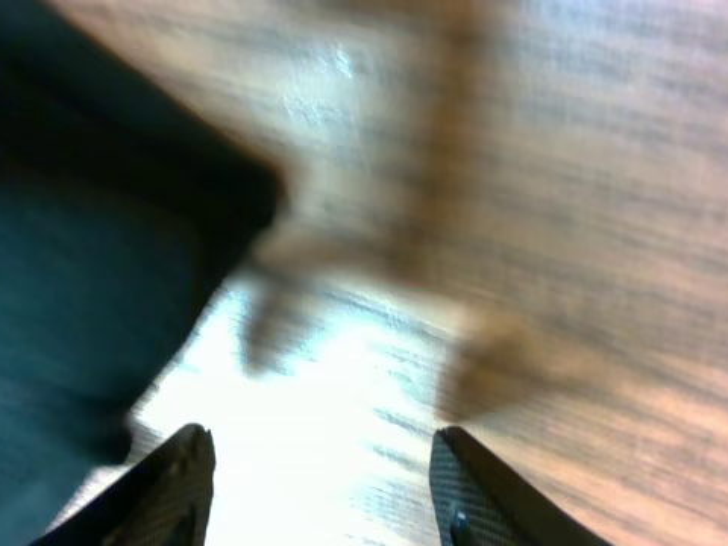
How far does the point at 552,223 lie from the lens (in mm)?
87

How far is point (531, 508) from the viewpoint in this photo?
63 millimetres

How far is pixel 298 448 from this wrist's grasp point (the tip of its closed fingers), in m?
0.023

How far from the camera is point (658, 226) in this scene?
0.086 metres

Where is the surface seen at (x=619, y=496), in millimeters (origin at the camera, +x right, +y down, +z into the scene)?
(55, 49, 112)

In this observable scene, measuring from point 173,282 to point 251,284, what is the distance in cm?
1.5

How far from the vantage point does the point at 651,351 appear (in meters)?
0.096

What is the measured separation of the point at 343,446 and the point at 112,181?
7.5 cm

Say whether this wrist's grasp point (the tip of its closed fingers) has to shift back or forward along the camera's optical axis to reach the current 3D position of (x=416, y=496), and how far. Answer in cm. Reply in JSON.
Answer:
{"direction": "forward", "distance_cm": 2.3}

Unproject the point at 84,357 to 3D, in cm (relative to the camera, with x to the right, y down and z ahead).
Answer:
(-6.0, 1.8, 10.1)

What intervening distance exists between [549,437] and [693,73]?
0.071 metres

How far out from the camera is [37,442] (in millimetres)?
112

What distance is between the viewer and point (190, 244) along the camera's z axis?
3.54 inches

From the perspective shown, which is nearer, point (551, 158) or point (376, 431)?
point (551, 158)

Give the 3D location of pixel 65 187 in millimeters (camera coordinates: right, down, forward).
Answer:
(-54, -16, 85)

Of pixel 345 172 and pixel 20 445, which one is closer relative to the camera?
pixel 345 172

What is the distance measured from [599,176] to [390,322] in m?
0.044

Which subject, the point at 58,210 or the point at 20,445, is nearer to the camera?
the point at 58,210

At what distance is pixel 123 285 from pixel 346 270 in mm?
44

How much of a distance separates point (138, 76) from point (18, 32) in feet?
0.066

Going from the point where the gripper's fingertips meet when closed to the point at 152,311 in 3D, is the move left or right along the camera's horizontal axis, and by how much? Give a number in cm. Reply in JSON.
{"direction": "left", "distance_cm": 3.4}

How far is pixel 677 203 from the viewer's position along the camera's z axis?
8.4cm

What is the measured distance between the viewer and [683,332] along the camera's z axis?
9.4 cm

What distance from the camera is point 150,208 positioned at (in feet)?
0.285

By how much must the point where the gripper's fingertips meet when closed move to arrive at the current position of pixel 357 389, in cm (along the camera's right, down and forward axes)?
(0.7, -1.0, 1.1)
